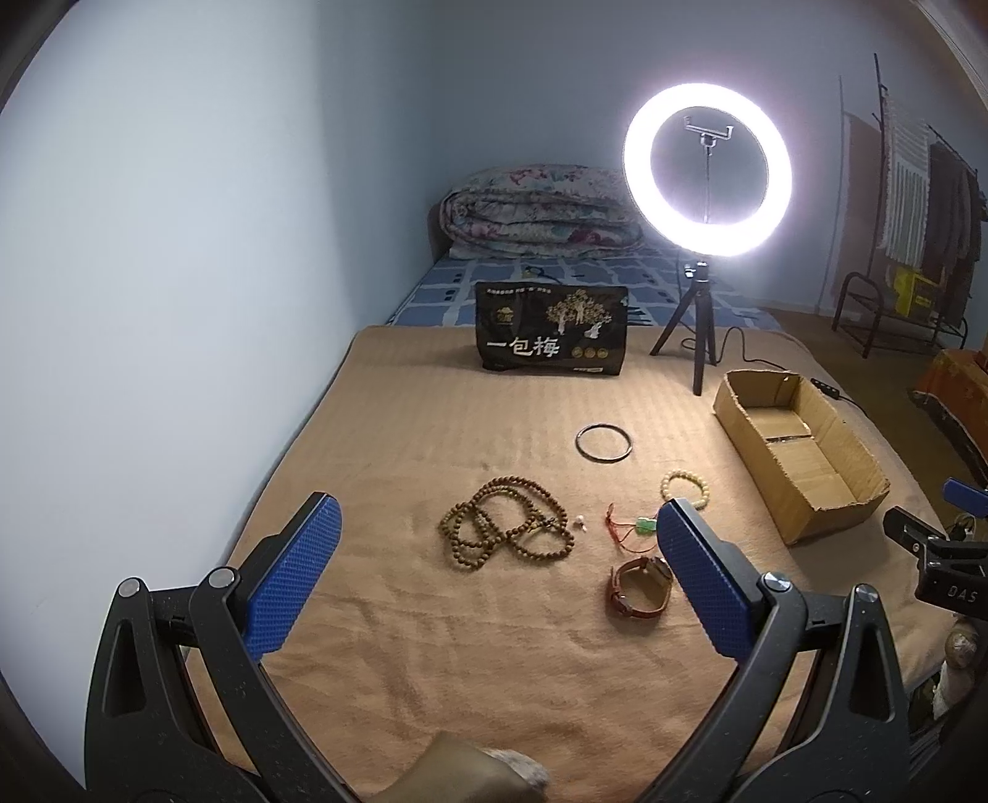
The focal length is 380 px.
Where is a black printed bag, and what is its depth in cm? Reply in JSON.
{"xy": [530, 324], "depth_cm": 58.2}
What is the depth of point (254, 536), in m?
0.341
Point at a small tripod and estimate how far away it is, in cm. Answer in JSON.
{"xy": [698, 294], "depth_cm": 52.6}
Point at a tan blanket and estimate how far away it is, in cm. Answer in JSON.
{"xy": [402, 645], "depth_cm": 26.2}
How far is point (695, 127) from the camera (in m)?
0.381
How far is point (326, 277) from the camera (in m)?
0.590
